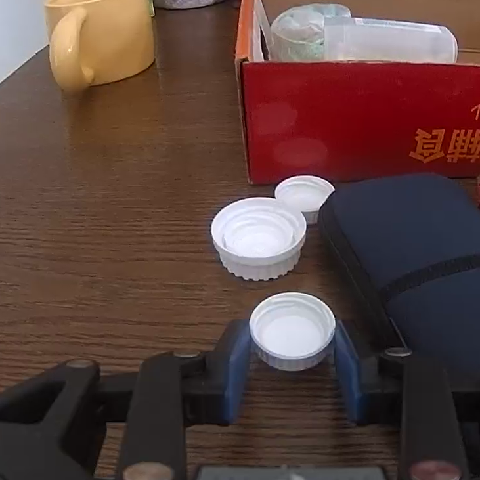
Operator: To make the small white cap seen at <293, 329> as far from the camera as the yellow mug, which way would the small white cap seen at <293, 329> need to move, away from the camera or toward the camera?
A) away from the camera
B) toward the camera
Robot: A) away from the camera
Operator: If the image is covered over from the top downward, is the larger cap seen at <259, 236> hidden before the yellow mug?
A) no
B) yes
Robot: A) no
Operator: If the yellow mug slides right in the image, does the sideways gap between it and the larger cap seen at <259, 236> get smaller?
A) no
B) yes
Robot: B) yes
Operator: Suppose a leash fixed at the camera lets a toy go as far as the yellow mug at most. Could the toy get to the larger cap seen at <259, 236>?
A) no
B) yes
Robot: B) yes
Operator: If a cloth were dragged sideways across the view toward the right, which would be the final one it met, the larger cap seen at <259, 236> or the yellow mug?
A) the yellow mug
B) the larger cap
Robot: B) the larger cap
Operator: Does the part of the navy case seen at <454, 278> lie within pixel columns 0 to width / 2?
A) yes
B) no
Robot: B) no
